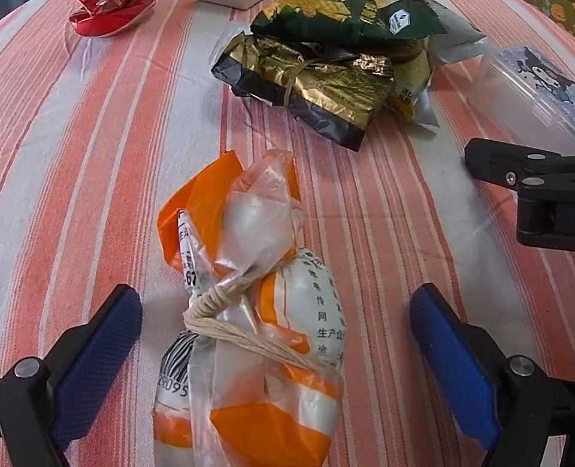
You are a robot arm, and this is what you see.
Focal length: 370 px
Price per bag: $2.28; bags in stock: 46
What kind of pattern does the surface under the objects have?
Red and pale stripes
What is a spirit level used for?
A spirit level is used to check whether a surface is perfectly horizontal or vertical.
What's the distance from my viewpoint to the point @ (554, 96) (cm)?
13.6
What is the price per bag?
$2.28
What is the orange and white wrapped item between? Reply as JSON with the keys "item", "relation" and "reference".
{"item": "orange and white wrapped item", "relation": "between", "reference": "gripper fingers"}
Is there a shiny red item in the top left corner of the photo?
Yes, there is a shiny red item in the top left corner.
